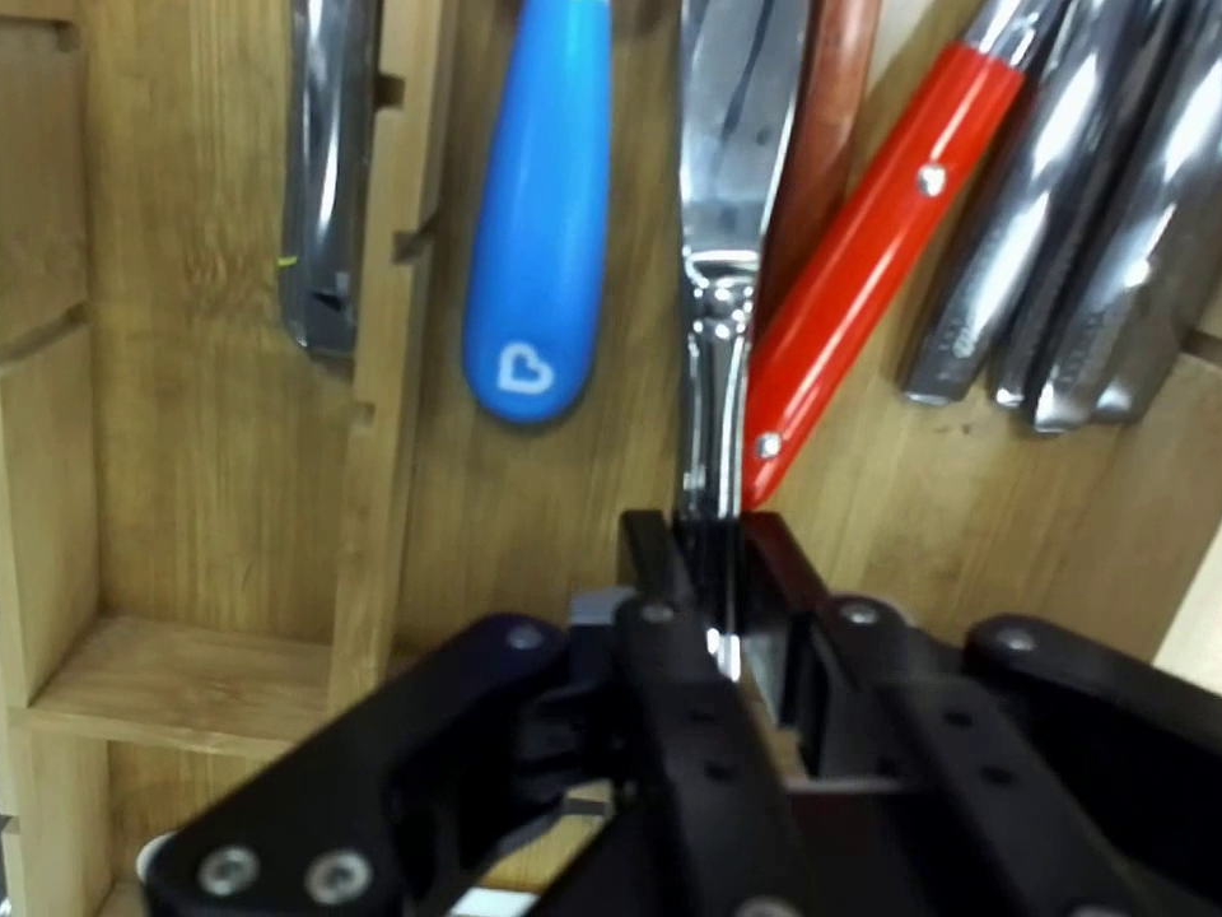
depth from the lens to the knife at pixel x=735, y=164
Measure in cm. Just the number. 14.9
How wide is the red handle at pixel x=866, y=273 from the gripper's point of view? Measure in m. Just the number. 0.015
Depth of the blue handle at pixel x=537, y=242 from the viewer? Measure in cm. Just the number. 15.6
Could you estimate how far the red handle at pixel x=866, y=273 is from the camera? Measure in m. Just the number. 0.156
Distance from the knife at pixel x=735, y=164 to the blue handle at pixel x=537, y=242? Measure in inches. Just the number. 1.3
